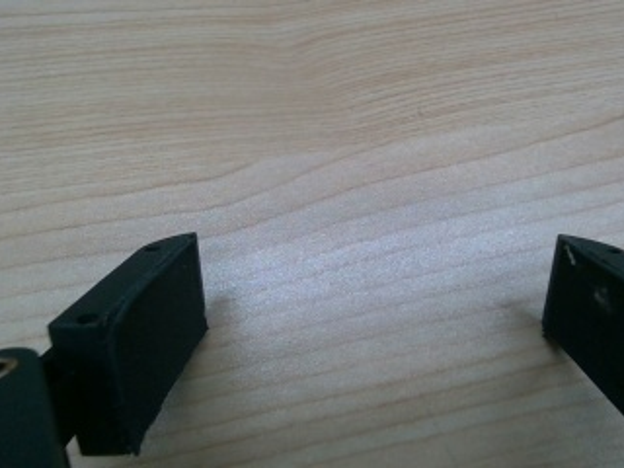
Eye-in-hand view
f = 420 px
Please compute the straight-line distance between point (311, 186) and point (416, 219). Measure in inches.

1.2 inches

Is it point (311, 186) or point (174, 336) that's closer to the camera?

point (174, 336)

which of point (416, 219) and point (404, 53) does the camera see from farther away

point (404, 53)

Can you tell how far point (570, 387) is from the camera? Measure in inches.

3.6 inches

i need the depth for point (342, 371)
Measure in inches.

3.8 inches

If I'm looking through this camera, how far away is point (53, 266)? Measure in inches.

4.5 inches

